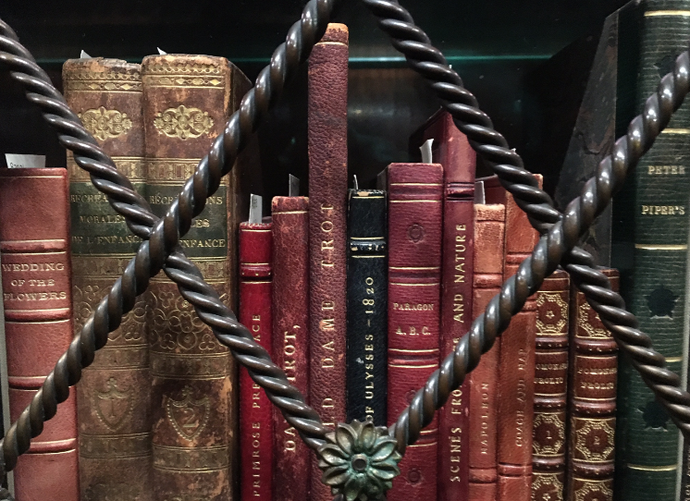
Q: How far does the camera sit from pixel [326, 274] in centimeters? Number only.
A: 29.2
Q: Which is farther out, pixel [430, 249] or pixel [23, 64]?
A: pixel [430, 249]
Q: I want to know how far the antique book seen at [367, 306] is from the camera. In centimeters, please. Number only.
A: 29.6
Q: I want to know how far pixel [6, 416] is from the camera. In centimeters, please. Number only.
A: 29.8
